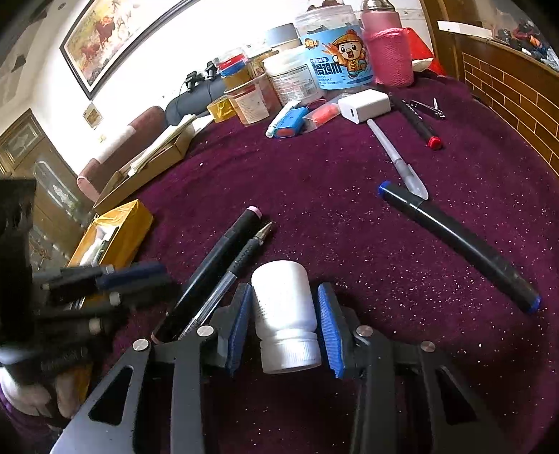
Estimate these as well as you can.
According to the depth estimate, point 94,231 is 361mm from the camera.
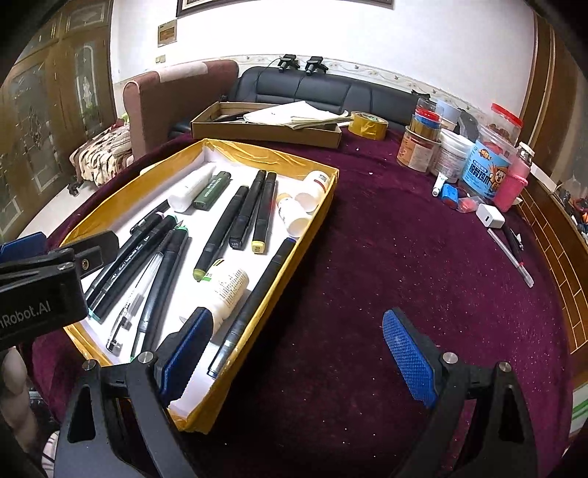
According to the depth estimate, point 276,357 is 160mm from the camera.
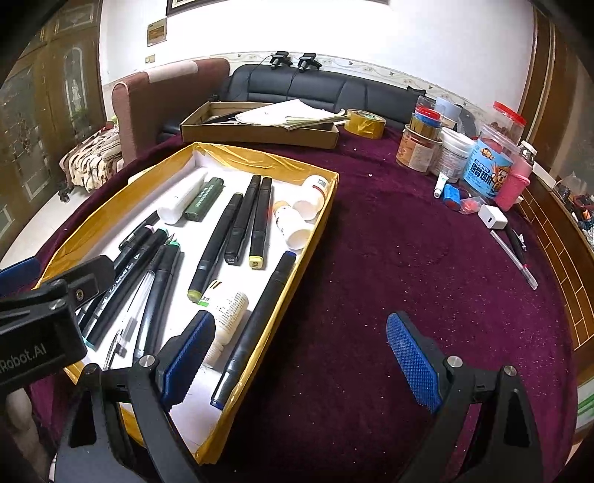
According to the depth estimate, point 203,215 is 247mm from the camera.
